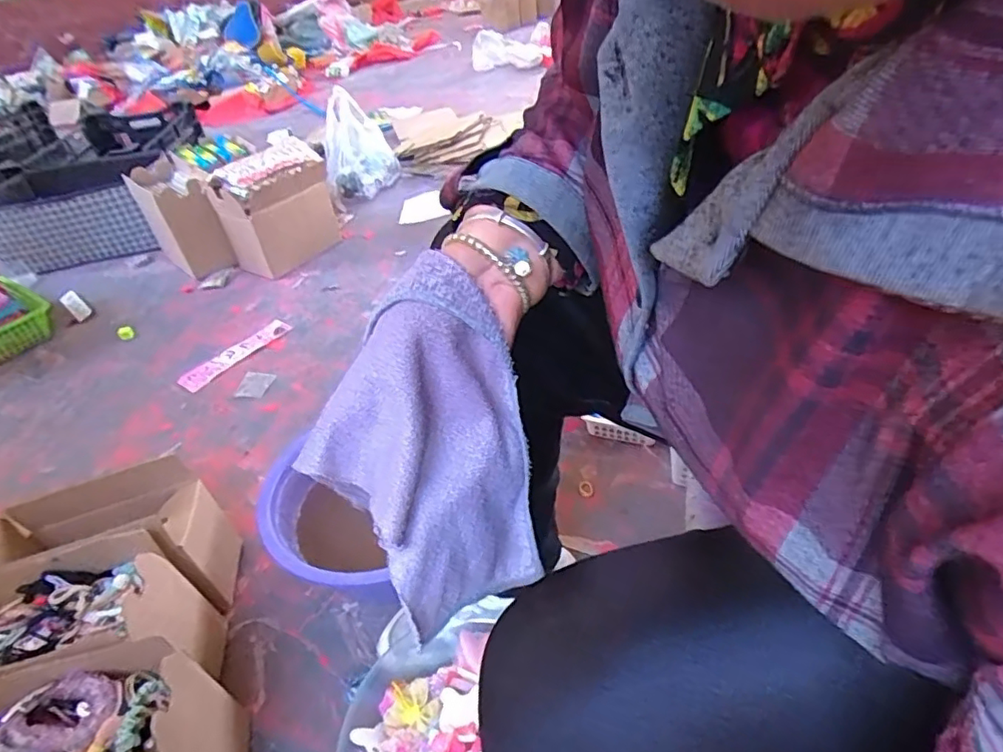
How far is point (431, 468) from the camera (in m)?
0.31
